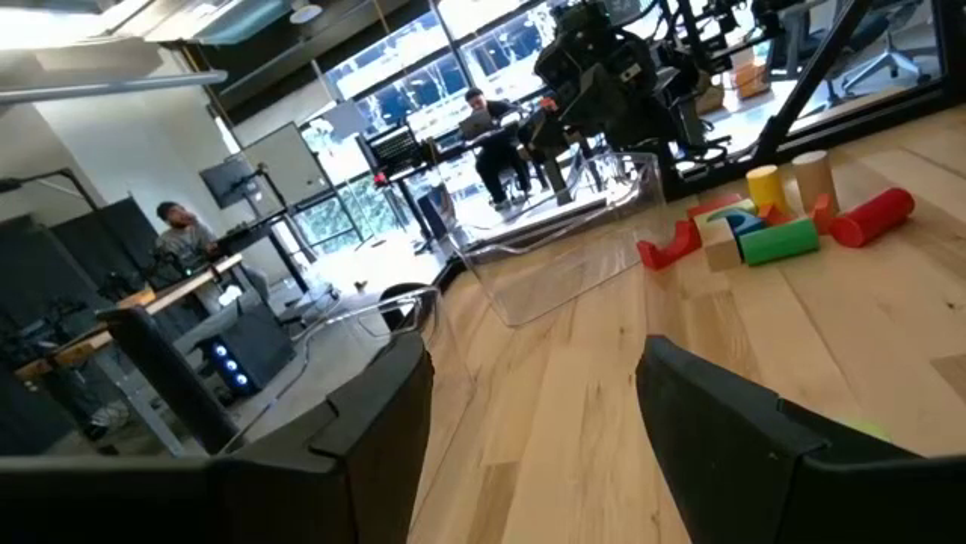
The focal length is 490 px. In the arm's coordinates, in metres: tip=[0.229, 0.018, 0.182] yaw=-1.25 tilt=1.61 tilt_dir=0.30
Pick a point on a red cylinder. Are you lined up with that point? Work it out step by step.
Red cylinder: pixel (856, 227)
Spot straight below the gripper: below the picture
Offset right in the picture ≈ 0.249 m
Offset up in the picture ≈ 0.286 m
Picture right, in the arm's axes = (cos(yaw), sin(yaw)) = (cos(-1.25), sin(-1.25)) = (0.315, -0.949)
Picture up, in the arm's axes = (-sin(yaw), cos(yaw)) = (0.949, 0.315)
Move = offset right × picture right + offset up × picture up = 0.249 × (0.315, -0.949) + 0.286 × (0.949, 0.315) = (0.350, -0.146) m
Target = tip + move = (0.229, 0.018) + (0.350, -0.146) = (0.579, -0.128) m
Length of the move = √(0.350² + (-0.146)²) = 0.379 m
Lined up (within 0.02 m)? 0.379 ≥ 0.02, so no
